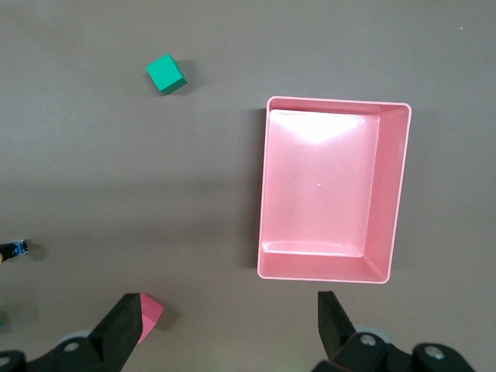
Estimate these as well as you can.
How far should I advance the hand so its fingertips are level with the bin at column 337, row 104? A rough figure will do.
0.38 m.
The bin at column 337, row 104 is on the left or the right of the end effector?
Right.
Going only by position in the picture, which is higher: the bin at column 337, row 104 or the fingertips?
The bin at column 337, row 104.
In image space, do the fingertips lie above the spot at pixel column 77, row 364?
Yes.
